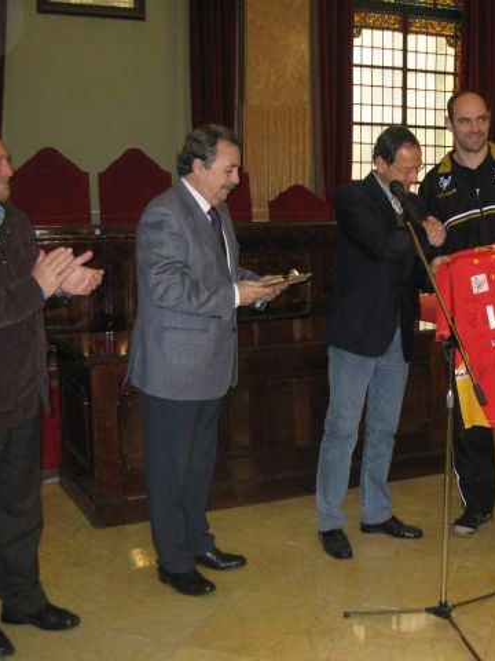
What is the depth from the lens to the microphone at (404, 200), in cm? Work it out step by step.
Edges: (395, 180), (419, 223)
Real span parallel to the image plane ≈ 14.8 cm
Span in the image = sqrt((419 - 395)^2 + (223 - 180)^2) = 49 px
Focal length ≈ 910 px
Depth = focal length * real span / span in the image = 910 * 14.8 / 49 = 274.9 cm
